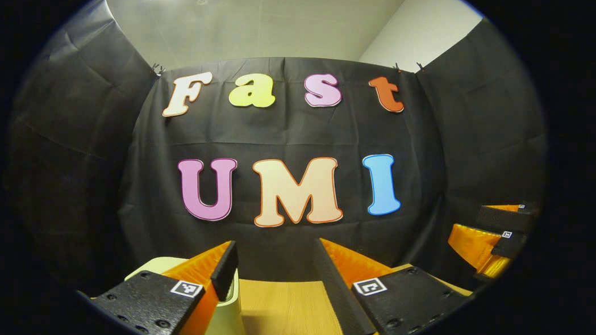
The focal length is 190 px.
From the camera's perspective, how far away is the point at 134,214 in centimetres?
58.6

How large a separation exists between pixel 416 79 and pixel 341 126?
0.634 m

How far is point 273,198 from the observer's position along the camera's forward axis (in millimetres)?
669

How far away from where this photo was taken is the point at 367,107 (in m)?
0.787

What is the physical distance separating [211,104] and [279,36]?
1712mm

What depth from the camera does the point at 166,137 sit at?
2.239ft

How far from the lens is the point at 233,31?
55.70 inches

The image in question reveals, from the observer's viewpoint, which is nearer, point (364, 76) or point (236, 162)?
point (236, 162)

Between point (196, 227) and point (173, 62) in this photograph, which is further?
point (173, 62)

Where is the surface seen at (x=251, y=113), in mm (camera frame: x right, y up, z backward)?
(-202, 273, -749)

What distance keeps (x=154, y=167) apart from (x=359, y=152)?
36.95 inches

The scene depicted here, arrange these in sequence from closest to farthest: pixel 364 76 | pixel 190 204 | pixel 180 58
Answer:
1. pixel 190 204
2. pixel 364 76
3. pixel 180 58

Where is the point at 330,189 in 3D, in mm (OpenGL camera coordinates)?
(129, -97, -695)

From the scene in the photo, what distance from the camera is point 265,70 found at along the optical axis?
2.678 feet

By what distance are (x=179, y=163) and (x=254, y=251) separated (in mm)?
531

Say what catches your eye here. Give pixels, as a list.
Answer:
- pale garbage bin (223, 321)
- wooden bench (283, 309)

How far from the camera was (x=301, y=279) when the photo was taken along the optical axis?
63.6 cm

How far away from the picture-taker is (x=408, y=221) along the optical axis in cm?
65.2
